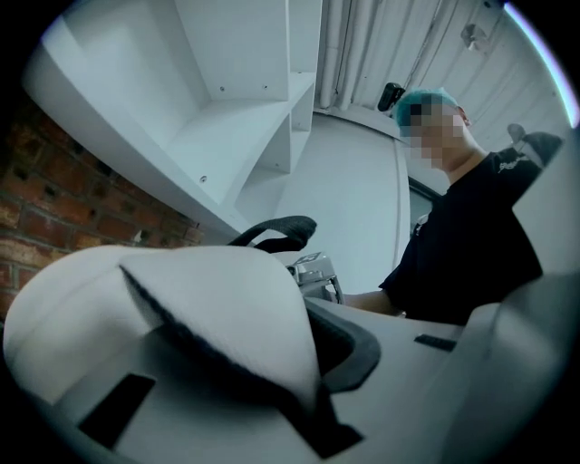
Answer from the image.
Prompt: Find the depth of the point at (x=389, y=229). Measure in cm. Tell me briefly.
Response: Approximately 82.2 cm.

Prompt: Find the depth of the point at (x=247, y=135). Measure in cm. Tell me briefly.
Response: Approximately 22.4 cm.

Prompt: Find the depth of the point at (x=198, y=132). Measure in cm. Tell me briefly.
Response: Approximately 23.2 cm.

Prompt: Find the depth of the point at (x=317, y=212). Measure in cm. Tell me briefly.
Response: Approximately 85.2 cm.

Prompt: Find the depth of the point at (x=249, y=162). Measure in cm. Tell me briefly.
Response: Approximately 21.9 cm.

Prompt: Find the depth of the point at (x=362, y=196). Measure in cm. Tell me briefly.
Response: Approximately 89.3 cm.

